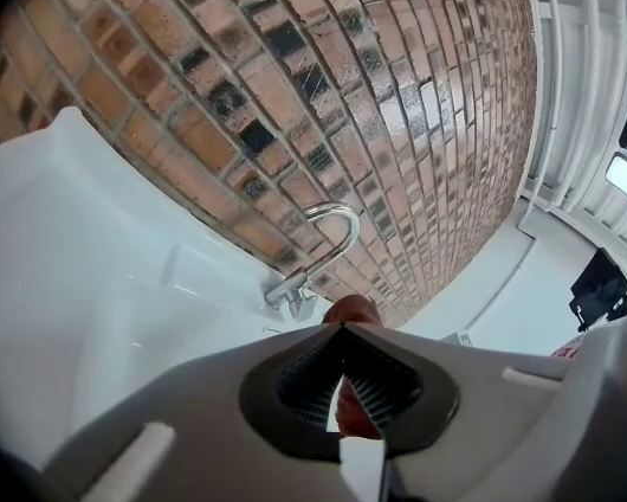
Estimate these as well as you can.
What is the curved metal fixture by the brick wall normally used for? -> Dispensing water
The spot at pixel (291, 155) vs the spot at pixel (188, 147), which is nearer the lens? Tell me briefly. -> Should be the spot at pixel (188, 147).
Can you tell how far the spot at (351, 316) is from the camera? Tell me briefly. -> Looks like 6.7 inches.
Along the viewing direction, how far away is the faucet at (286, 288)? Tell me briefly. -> Roughly 15.0 inches.
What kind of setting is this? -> A sink area by a brick wall
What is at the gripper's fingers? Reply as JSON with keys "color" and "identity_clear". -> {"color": "reddish-brown", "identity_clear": false}
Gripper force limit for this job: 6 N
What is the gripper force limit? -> 6 N
